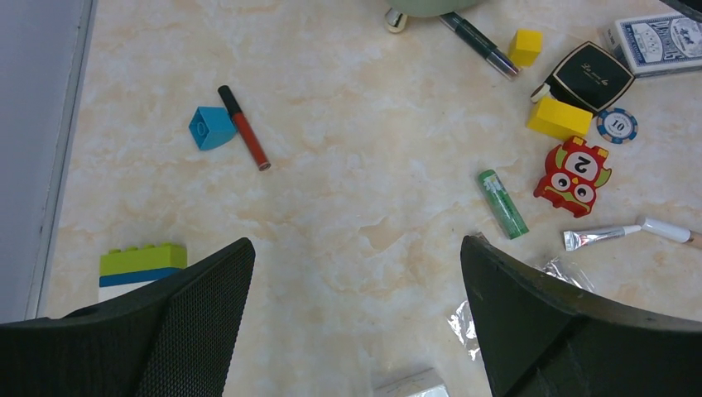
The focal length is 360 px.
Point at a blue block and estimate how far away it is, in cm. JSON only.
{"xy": [213, 130], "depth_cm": 34.8}
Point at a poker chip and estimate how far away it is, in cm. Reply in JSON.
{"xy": [617, 126], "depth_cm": 36.3}
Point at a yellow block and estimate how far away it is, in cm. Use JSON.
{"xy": [559, 120], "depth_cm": 34.5}
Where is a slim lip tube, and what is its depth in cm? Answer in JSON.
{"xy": [459, 25], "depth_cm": 38.8}
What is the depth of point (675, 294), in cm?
32.3
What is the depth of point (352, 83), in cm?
38.9
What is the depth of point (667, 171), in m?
0.352
